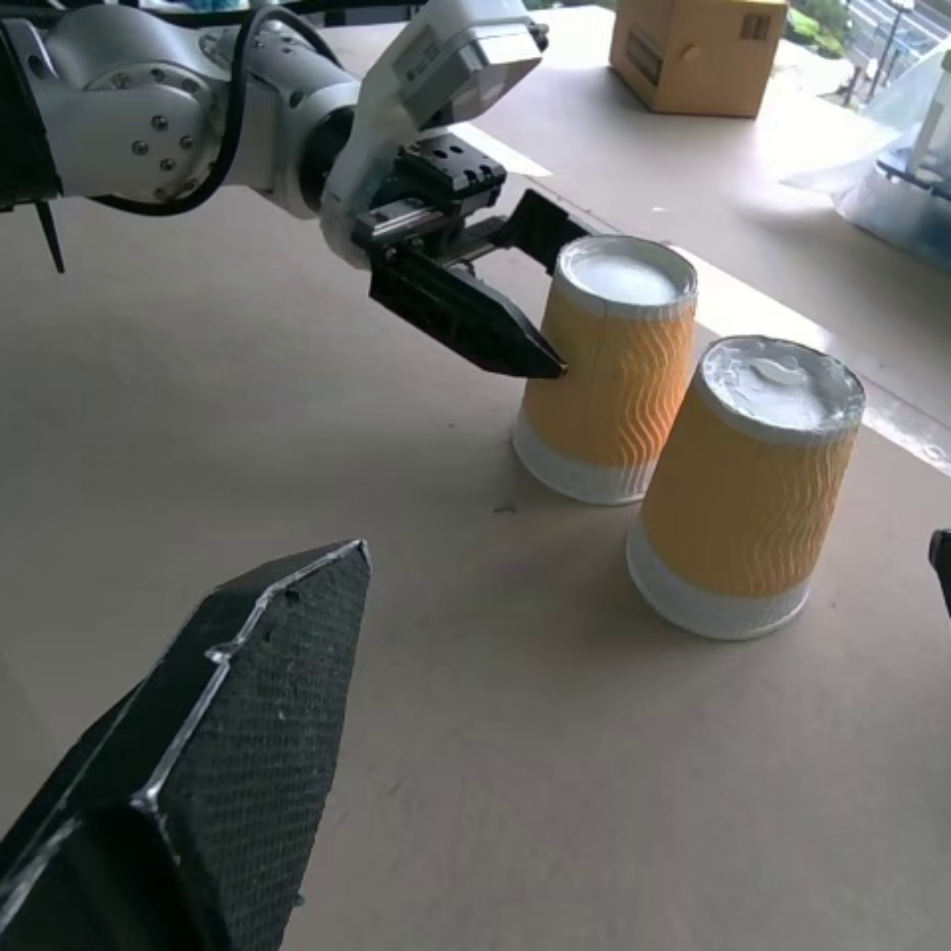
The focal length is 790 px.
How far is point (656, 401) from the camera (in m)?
0.295
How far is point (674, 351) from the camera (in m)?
0.289
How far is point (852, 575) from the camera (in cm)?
30.2
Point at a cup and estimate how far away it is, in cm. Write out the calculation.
Pixel: (591, 430)
Edge pixels: (576, 497), (642, 240)
Apparent span = sqrt((642 - 576)^2 + (497 - 240)^2) = 265 px
True span: about 10.3 cm
Depth = focal length * true span / apparent span = 790 * 10.3 / 265 = 30.7 cm
